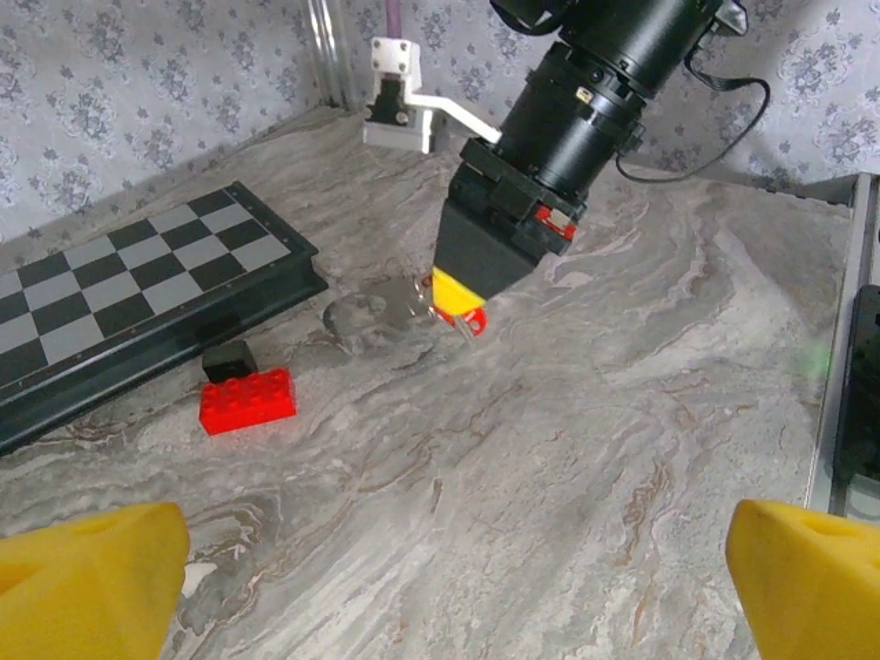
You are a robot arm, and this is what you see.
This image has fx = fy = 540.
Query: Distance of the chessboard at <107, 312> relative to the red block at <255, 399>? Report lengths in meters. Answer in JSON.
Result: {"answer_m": 0.159}
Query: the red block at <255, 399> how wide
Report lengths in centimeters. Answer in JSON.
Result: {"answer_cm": 3.5}
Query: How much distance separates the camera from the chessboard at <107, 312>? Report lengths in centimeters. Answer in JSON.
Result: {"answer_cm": 42.8}
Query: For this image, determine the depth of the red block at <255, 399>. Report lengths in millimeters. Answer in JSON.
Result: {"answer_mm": 377}
